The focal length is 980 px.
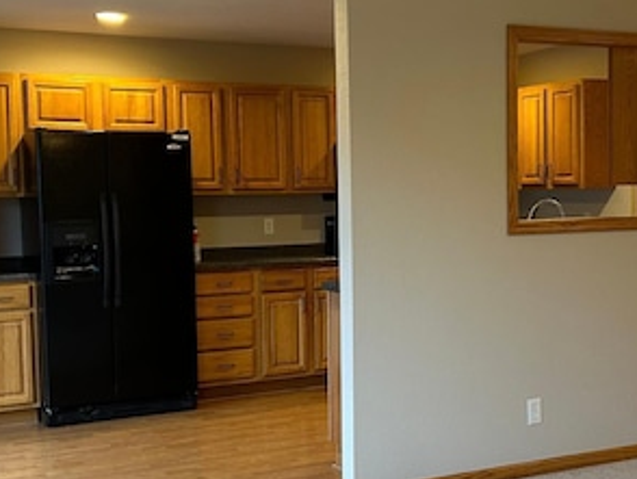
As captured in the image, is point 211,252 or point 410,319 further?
point 211,252

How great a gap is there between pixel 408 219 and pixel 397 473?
1065 millimetres

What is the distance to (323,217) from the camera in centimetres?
735

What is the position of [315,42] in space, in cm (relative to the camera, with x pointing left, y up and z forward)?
(2, 138, 689)

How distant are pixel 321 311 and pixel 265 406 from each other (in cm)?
80

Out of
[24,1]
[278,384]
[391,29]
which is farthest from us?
[278,384]

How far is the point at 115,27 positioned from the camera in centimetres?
617

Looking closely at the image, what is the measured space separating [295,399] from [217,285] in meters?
0.90

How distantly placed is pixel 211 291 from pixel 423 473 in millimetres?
2586

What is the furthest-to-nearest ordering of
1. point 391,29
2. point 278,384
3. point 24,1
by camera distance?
point 278,384
point 24,1
point 391,29

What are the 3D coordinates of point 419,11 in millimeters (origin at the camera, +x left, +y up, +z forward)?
(-425, 954, 4091)

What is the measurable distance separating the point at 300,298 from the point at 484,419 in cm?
252

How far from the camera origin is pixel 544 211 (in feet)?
21.7

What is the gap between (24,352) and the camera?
5.92 meters

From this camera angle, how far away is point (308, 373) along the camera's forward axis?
6673 millimetres

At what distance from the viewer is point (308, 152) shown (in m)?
6.91

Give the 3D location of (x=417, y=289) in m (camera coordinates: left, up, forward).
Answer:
(-0.42, -0.21, 4.12)

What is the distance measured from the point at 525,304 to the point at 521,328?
0.11 m

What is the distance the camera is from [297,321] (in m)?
6.60

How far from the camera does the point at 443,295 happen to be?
417 centimetres

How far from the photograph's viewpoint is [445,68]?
4151 millimetres

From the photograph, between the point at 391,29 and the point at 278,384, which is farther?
the point at 278,384

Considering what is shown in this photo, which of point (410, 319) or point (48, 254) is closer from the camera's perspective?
point (410, 319)
